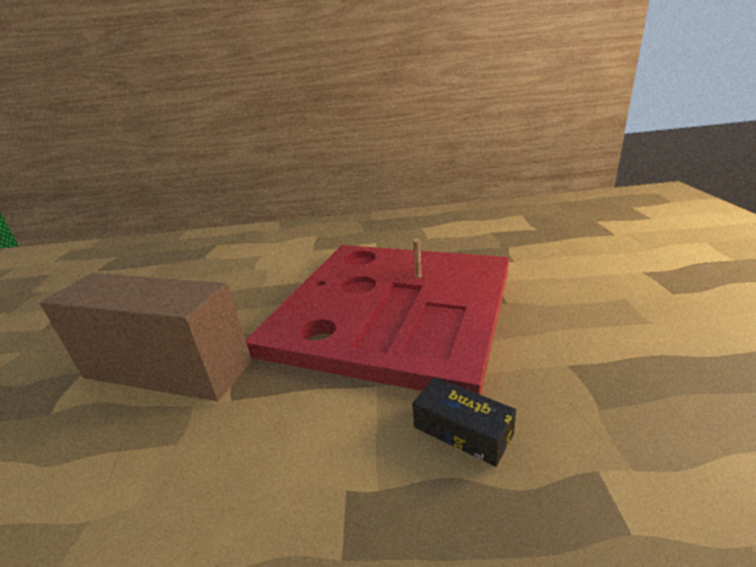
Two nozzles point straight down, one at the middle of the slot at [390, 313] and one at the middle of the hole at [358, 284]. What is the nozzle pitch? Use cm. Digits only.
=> 7
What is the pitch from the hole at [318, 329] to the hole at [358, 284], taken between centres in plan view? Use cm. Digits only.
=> 9
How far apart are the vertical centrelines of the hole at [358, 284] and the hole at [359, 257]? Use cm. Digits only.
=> 7
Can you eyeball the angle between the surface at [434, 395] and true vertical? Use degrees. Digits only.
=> 90
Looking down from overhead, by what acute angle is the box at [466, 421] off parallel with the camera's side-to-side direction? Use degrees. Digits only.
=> 36
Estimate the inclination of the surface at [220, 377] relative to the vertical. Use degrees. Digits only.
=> 0
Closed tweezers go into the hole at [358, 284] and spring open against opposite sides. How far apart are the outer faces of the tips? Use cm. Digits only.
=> 4
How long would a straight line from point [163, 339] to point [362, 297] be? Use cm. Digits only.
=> 19
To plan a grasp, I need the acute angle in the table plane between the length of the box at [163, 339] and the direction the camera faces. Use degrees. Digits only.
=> 70
